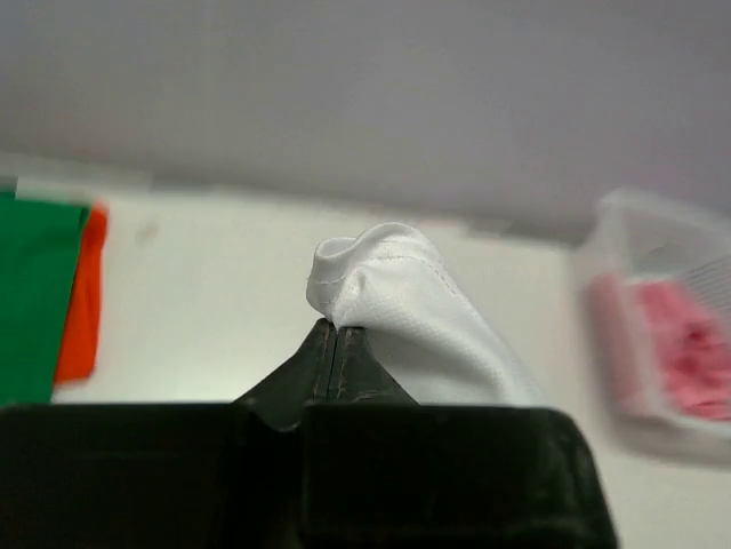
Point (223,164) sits 58.1 cm from the camera.
